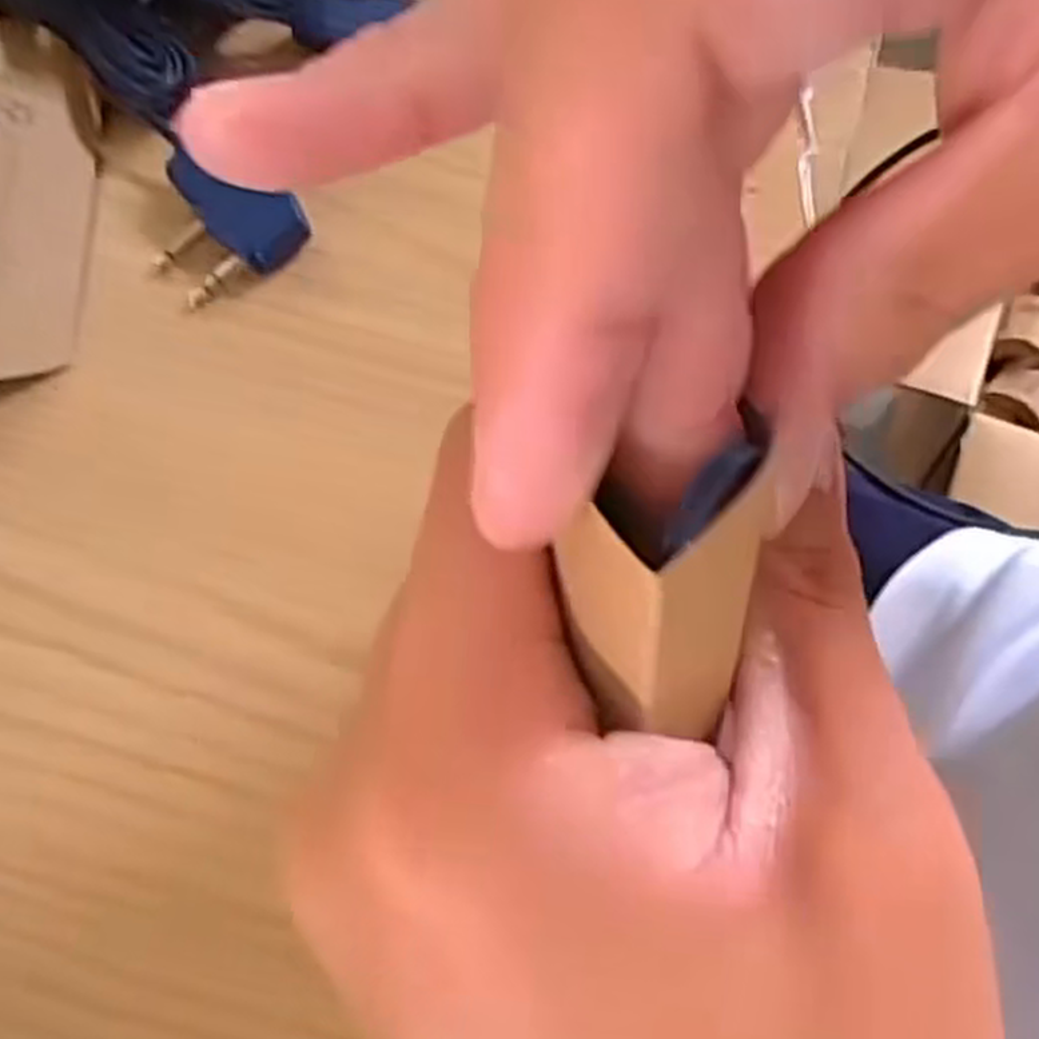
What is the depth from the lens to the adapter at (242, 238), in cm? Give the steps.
Opposite edges: (191, 159), (192, 309)
True size parallel to the image plane ≈ 3.3 cm
Apparent size = √((192 − 191)² + (309 − 159)²) = 150 px
Focal length ≈ 1060 px
Depth = focal length × true size / apparent size = 1060 × 3.3 / 150 = 23.3 cm
